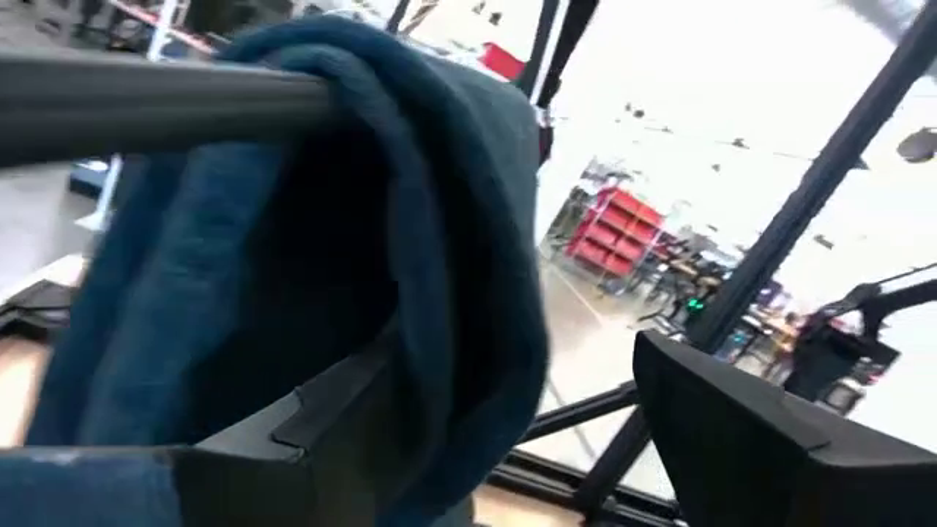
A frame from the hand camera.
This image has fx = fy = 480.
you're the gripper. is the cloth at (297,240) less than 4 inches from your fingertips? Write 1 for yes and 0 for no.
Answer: 1
